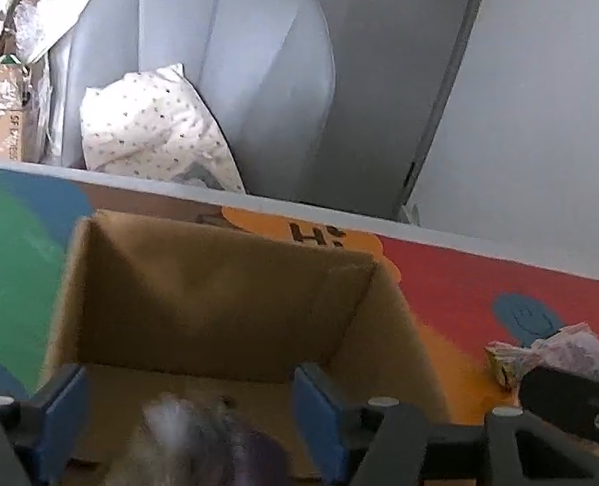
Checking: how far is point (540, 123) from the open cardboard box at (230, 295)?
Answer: From point (540, 123) to the open cardboard box at (230, 295) it is 56.2 inches.
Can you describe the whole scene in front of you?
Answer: My gripper's fingers reach in from the bottom of the view, around an open brown cardboard box with something blurry in front of it or inside it. The box rests on a surface painted in green, blue, orange and red, with a crinkly plastic-wrapped item on the right. Behind it are a grey seat holding a white spotted cloth item and a plain light grey panel.
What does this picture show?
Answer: An open cardboard box sits on a brightly painted surface in front of me, with my gripper's dark and blue fingers at the bottom edge and a grey seat behind.
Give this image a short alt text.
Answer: Robot gripper fingers over an open cardboard box on a colourful painted surface.
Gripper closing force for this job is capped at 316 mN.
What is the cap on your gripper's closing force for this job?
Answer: My closing force is capped at 316 mN.
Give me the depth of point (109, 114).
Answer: In camera coordinates, point (109, 114) has a depth of 34.2 inches.
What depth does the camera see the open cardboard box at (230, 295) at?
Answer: The open cardboard box at (230, 295) appears at a camera distance of 11.7 inches.
